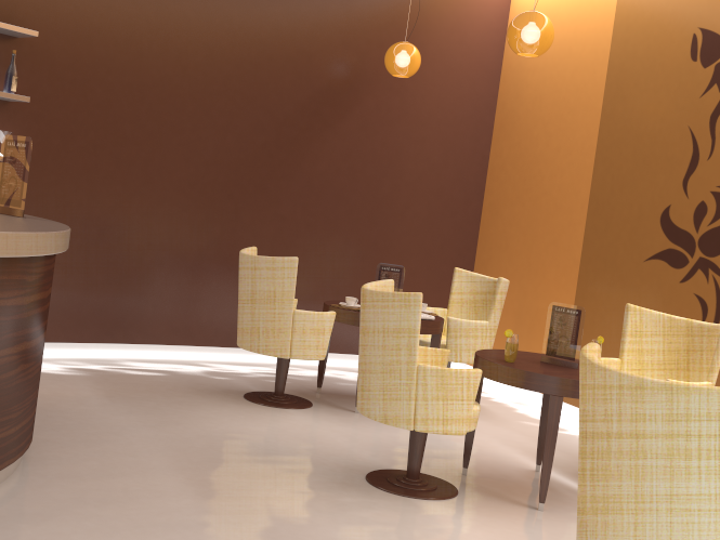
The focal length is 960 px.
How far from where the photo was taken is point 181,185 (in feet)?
24.7

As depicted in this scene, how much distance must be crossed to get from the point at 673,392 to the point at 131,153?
5.26 m

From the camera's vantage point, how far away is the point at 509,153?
862 cm

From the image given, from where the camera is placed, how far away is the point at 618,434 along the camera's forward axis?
9.78 feet

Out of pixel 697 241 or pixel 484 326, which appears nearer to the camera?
pixel 697 241

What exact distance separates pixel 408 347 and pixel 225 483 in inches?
42.5

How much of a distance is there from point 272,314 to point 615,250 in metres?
2.70

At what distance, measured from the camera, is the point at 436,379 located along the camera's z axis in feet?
15.2

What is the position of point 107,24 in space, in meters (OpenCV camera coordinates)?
(-1.86, -1.82, 6.94)

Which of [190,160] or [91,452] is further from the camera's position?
[190,160]

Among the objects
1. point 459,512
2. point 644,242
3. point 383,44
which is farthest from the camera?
point 383,44

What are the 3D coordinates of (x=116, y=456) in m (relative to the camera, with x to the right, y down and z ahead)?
(-1.21, 0.92, 4.74)

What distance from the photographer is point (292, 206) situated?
8.09 metres

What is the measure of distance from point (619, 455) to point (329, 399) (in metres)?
4.06

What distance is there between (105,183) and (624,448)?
509cm

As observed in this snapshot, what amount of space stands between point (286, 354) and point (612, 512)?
3.48 metres

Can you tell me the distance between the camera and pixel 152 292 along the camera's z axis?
7.49 metres

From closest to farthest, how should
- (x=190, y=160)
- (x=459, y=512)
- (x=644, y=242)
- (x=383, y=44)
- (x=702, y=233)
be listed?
(x=459, y=512)
(x=702, y=233)
(x=644, y=242)
(x=190, y=160)
(x=383, y=44)

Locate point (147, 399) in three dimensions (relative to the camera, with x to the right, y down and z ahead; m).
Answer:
(-1.34, 0.82, 6.06)

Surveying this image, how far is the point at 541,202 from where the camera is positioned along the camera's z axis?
320 inches

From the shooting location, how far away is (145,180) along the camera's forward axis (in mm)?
7322

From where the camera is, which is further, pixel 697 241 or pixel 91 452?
pixel 697 241

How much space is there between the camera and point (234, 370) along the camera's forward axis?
7.50 metres
